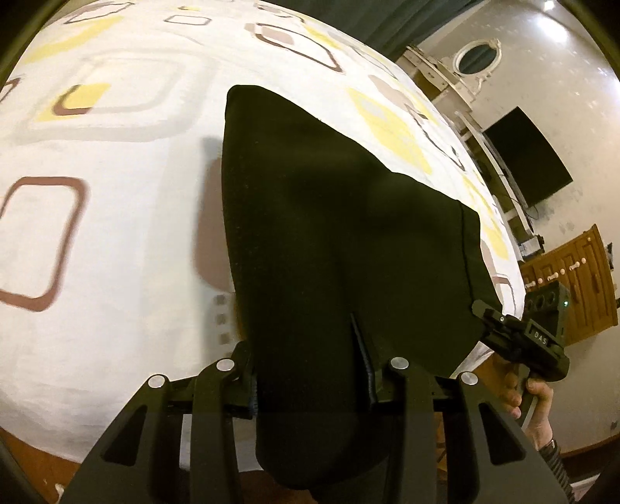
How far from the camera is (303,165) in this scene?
14.6 centimetres

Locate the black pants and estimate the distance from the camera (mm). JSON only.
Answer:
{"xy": [341, 240], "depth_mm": 153}

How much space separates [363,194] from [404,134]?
387 millimetres

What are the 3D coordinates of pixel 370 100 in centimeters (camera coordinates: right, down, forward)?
(13.0, -35.8, 43.7)

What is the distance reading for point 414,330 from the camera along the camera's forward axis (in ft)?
0.538

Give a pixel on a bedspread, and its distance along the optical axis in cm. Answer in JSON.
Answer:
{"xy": [116, 233], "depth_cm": 11.2}

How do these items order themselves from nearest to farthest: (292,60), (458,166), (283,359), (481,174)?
1. (283,359)
2. (292,60)
3. (458,166)
4. (481,174)

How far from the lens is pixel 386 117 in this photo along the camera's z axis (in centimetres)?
43.3

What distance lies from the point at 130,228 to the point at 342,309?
0.139 m

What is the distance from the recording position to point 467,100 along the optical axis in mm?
1633

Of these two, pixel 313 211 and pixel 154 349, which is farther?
pixel 313 211

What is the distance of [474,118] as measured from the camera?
163.5 cm

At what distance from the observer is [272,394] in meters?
0.080

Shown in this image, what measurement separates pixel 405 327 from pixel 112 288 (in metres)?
0.196

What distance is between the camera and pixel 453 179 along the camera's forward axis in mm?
510

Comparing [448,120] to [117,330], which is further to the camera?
[448,120]

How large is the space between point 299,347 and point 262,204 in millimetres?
73

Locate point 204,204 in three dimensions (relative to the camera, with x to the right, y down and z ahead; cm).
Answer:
(-7.6, -3.9, 15.2)

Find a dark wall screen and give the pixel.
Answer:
(527, 159)

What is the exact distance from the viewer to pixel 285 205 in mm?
128
